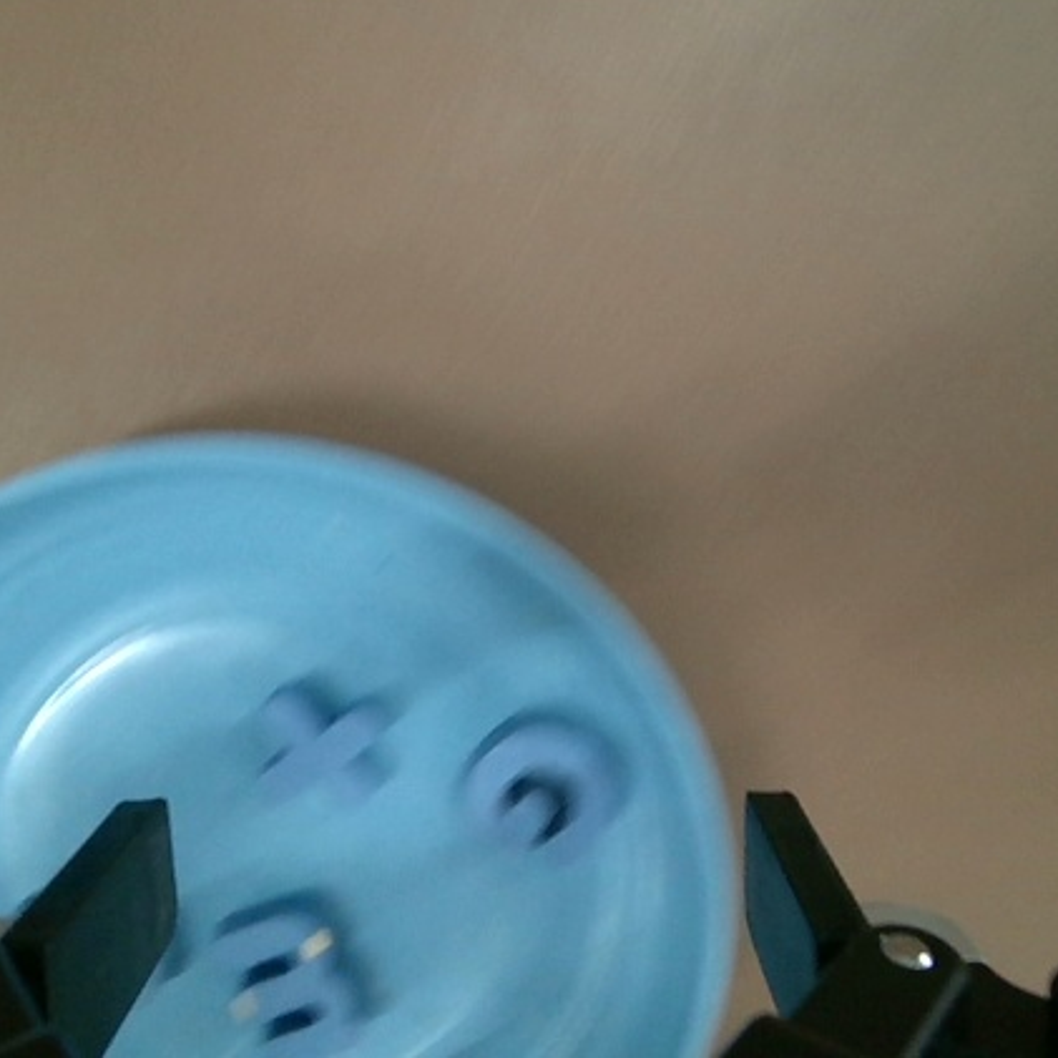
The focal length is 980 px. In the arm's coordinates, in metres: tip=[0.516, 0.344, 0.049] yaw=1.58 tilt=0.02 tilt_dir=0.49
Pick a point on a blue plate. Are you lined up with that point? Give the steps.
Blue plate: pixel (430, 767)
Spot straight below the gripper: (468, 709)
Gap right in the image ≈ -0.008 m
Gap up in the image ≈ -0.013 m
Image right, in the arm's axes = (cos(yaw), sin(yaw)) = (cos(1.58), sin(1.58)) = (-0.009, 1.000)
Image up, in the arm's axes = (-sin(yaw), cos(yaw)) = (-1.000, -0.009)
Move = gap right · image right + gap up · image up = -0.008 · (-0.009, 1.000) + (-0.013) · (-1.000, -0.009) = (0.013, -0.008) m
Goal = tip + move = (0.516, 0.344) + (0.013, -0.008) = (0.529, 0.336) m
Length of the move = √(0.013² + (-0.008)²) = 0.015 m
Lined up (within 0.02 m)? 0.015 < 0.02, so yes
